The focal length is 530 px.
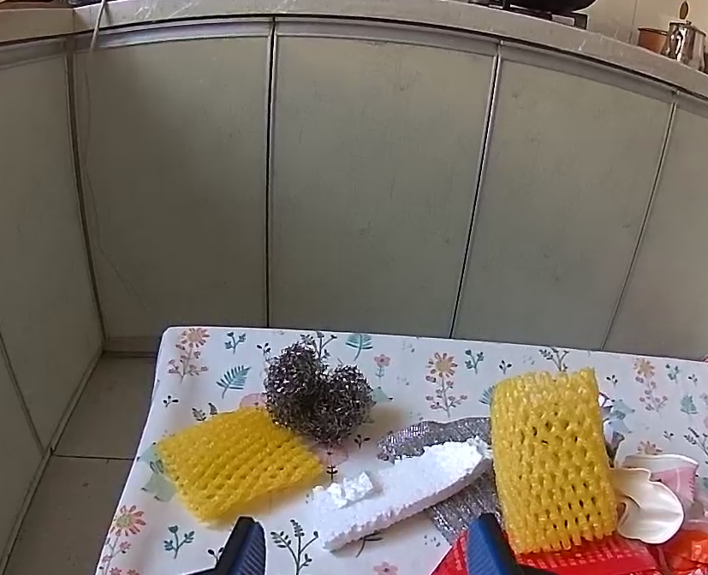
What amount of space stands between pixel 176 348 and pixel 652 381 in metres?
0.369

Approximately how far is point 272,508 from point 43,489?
29.93 inches

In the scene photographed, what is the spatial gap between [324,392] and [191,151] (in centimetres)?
75.5

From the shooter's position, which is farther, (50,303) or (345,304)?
(345,304)

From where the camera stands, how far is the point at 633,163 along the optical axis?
96.5cm

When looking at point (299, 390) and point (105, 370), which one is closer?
point (299, 390)

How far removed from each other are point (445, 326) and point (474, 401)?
80.3 centimetres

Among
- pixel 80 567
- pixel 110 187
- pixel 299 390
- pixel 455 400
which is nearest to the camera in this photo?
pixel 299 390

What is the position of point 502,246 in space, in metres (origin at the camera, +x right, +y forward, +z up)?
(0.301, 1.051, 0.091)

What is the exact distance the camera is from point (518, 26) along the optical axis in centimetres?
83.6

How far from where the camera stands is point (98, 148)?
0.896m

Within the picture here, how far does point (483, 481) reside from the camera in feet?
0.888

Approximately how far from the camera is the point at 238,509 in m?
0.245

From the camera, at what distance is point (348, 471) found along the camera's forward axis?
0.925ft

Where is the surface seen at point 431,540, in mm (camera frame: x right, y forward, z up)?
(39, 243, -127)

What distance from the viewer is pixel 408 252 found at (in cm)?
104.7

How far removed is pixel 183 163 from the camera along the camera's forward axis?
932 mm

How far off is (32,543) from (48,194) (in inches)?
23.16

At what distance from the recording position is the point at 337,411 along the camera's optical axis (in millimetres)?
289

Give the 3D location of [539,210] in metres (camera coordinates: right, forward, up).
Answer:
(0.368, 1.014, 0.165)

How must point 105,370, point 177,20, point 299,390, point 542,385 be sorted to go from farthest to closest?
point 105,370 → point 177,20 → point 299,390 → point 542,385

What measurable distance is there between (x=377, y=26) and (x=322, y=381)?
0.751m

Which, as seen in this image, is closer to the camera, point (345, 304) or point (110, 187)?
point (110, 187)
